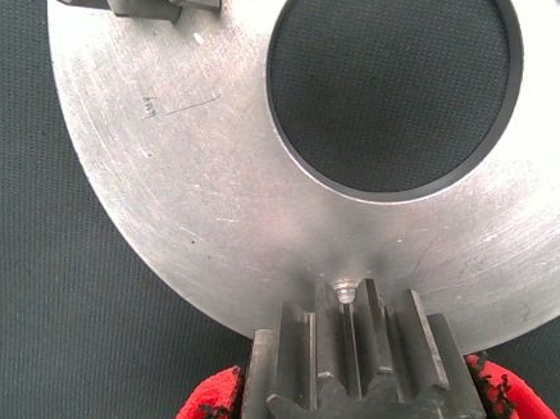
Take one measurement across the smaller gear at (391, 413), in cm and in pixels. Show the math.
Real size ~ 3.7 cm
Edges: (242, 418), (484, 410)
Size in pixels = sqrt((484 - 242)**2 + (418 - 410)**2) = 242 px
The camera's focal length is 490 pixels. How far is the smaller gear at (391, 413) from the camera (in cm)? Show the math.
Depth = focal length * real size / size in pixels = 490 * 3.7 / 242 = 7.5 cm
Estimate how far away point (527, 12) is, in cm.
9.4
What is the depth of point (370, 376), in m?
0.071
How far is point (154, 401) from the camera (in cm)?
14.5
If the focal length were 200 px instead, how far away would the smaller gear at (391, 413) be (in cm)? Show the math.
Depth = focal length * real size / size in pixels = 200 * 3.7 / 242 = 3.1 cm
